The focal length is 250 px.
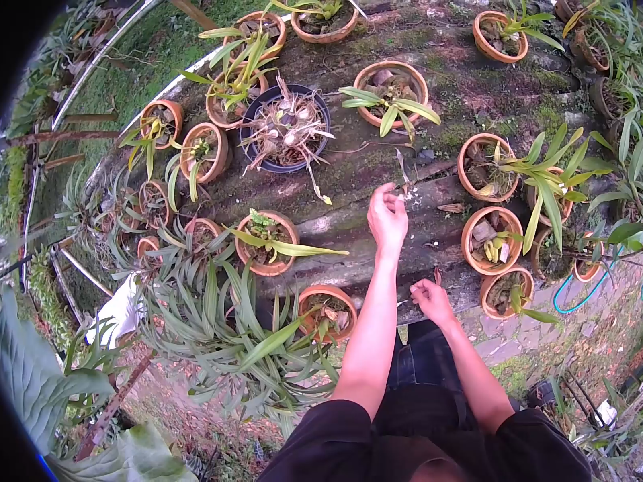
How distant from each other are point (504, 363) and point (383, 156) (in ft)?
5.397

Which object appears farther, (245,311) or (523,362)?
(523,362)

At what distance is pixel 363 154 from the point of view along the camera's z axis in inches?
21.46

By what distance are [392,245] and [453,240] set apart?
0.227 metres

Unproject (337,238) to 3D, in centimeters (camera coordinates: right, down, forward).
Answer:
(3.9, -0.5, 61.7)

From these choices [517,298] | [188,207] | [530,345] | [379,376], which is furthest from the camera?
[530,345]

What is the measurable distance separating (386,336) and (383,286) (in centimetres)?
9.0

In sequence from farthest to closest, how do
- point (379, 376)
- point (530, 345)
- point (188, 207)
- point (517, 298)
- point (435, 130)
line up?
point (530, 345) → point (188, 207) → point (435, 130) → point (517, 298) → point (379, 376)

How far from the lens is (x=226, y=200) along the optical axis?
0.647 meters

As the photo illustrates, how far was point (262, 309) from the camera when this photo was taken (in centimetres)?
59.8

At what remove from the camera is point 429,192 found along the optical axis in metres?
0.536

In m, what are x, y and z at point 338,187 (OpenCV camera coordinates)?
(0.039, -0.128, 0.579)

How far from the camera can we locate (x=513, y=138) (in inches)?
17.78

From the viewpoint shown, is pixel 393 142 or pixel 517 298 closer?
pixel 517 298

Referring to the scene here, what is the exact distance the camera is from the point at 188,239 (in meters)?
0.507

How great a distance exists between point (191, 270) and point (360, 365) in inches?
17.30

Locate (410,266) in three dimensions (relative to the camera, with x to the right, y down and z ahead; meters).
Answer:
(0.217, 0.062, 0.576)

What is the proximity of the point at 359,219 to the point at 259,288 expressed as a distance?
34.6 centimetres

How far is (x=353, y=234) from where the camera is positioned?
0.601 meters

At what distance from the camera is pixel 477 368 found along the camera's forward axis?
36.7 cm

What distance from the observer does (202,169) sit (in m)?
0.546

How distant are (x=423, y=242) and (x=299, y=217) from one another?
31.0 cm
